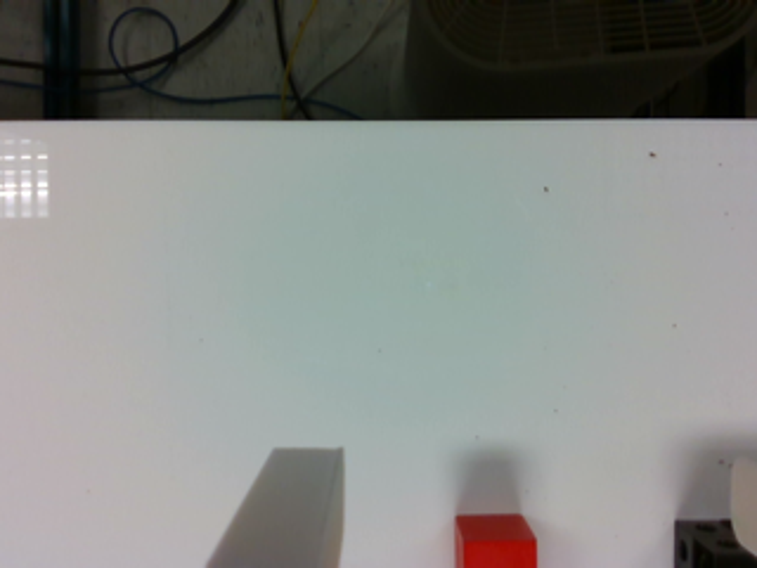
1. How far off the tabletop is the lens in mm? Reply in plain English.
The camera is at 308 millimeters.
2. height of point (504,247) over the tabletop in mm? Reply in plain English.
Its height is 0 millimeters.
